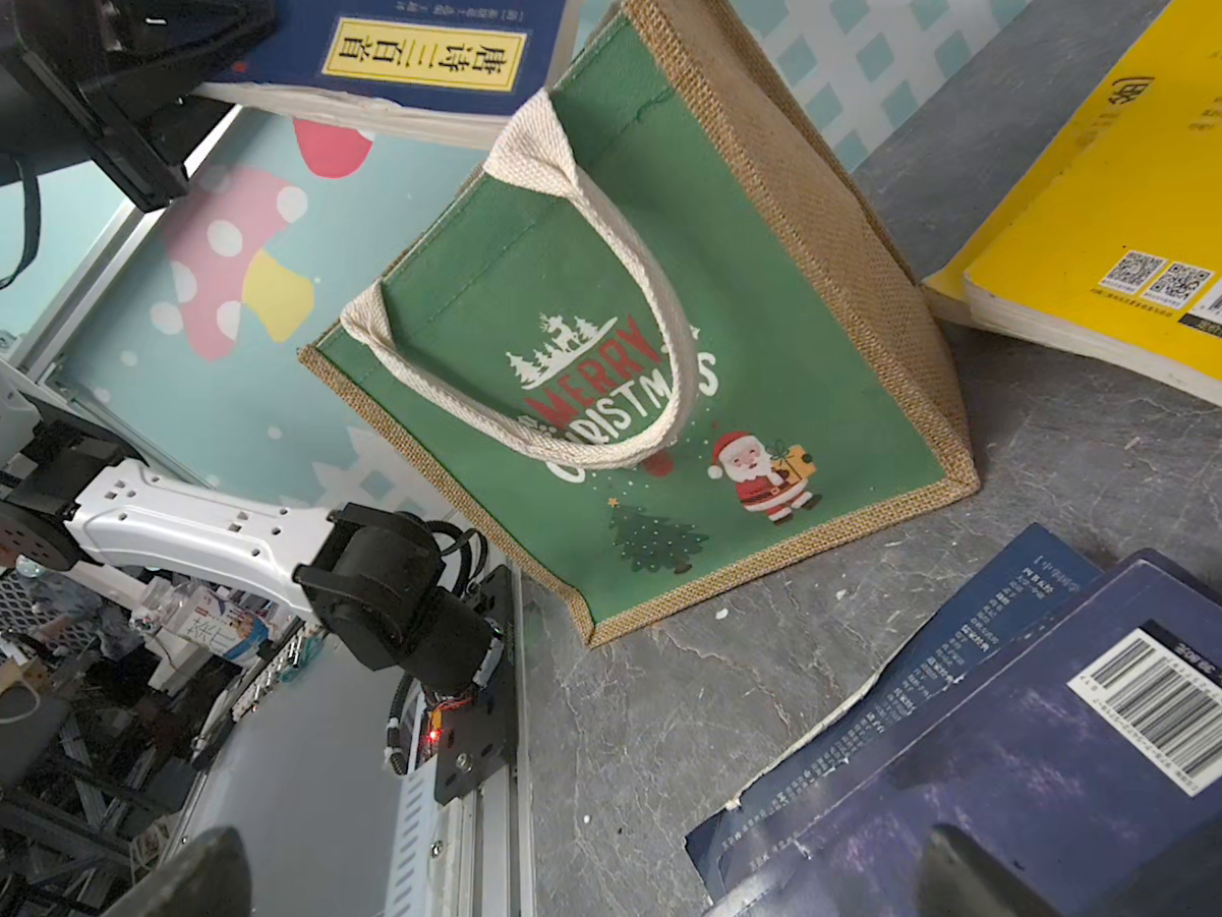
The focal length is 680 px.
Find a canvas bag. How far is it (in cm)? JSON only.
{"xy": [536, 377], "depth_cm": 34.3}
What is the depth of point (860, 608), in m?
0.323
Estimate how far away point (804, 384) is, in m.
0.313
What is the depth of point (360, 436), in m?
0.765
